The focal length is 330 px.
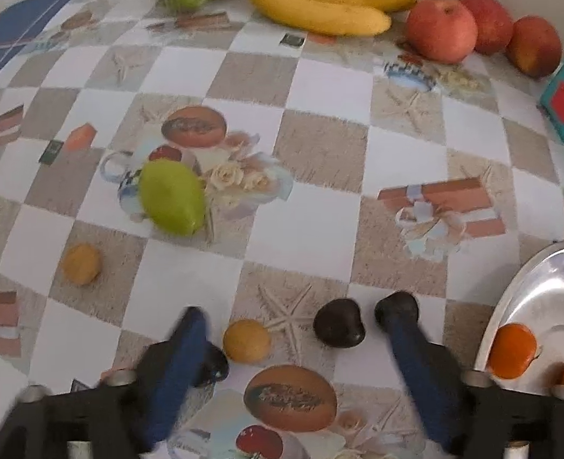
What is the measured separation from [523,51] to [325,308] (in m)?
0.37

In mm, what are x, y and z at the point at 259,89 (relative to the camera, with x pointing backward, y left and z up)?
(-252, 19, 113)

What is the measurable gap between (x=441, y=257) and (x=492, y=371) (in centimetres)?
8.5

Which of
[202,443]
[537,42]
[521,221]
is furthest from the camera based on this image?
[537,42]

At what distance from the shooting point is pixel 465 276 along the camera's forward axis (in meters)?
0.20

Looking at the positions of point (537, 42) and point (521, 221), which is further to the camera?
point (537, 42)

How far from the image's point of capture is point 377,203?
217 millimetres

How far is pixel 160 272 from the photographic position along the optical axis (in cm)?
19.8

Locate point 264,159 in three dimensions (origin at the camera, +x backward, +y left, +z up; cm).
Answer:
(-22.9, 1.3, 4.9)

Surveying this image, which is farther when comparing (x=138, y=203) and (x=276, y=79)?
(x=276, y=79)

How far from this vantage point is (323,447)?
0.523ft

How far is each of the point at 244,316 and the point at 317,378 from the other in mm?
56

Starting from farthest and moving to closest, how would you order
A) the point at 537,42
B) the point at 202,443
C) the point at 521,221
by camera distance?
the point at 537,42, the point at 521,221, the point at 202,443

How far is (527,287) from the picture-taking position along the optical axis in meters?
0.18

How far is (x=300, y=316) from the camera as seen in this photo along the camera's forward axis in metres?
0.19

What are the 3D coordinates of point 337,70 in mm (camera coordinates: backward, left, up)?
(-261, -47, 138)

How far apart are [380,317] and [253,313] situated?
73 mm

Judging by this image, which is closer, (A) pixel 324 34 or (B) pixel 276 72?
(B) pixel 276 72

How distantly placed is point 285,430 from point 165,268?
0.400 ft

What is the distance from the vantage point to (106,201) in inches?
8.50

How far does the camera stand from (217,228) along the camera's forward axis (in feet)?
0.69

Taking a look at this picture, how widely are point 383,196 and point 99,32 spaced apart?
35.8 centimetres

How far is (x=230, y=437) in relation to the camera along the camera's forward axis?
16.1 centimetres
